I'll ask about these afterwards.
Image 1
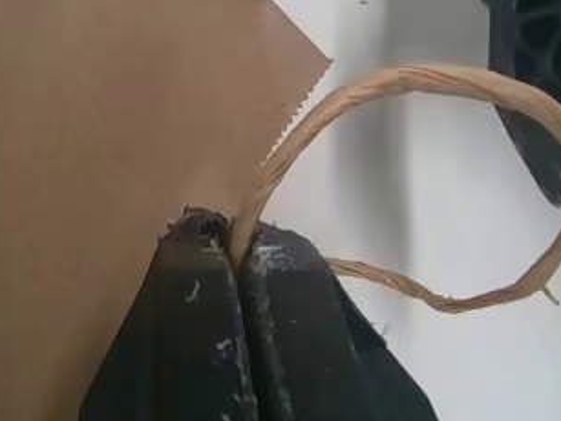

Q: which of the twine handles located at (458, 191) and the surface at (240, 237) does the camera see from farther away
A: The twine handles located at (458, 191).
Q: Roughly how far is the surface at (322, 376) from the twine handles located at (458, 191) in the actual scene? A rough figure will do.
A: 18cm.
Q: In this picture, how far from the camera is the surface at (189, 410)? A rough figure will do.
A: 6cm.
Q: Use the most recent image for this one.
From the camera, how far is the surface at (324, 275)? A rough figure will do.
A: 8cm.
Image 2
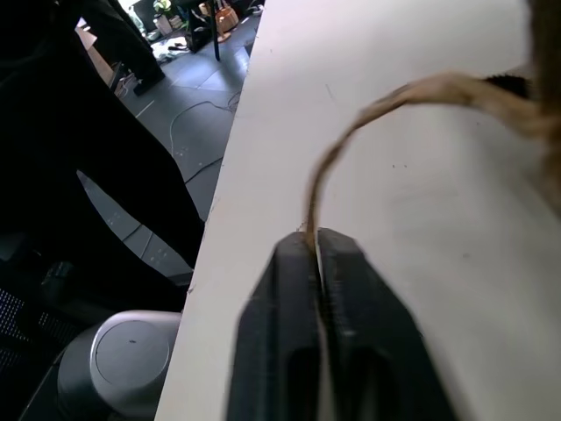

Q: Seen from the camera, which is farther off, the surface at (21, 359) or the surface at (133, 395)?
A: The surface at (21, 359).
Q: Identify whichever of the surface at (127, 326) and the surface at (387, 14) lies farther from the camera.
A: The surface at (127, 326).
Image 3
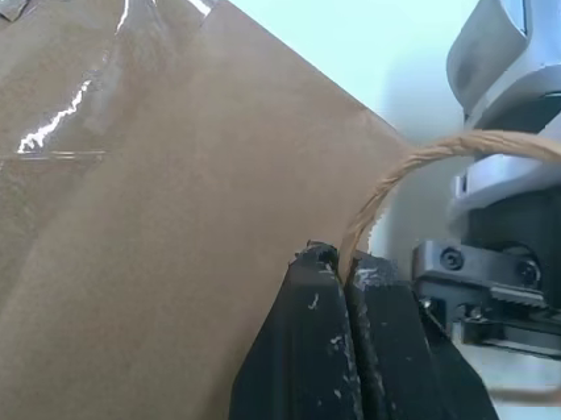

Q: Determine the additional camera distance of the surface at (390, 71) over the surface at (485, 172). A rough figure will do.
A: 15cm.
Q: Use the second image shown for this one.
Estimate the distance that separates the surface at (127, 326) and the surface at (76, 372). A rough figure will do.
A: 5cm.
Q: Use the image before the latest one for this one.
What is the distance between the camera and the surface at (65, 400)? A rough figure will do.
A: 27cm.
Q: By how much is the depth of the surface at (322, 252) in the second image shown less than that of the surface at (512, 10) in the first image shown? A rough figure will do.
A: 9cm.
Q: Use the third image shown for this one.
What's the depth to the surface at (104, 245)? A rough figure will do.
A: 11cm.
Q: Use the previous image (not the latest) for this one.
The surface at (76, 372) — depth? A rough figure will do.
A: 27cm.
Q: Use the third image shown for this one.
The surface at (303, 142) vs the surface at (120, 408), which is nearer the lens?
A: The surface at (120, 408).
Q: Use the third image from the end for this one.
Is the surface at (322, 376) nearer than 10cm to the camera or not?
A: Yes.
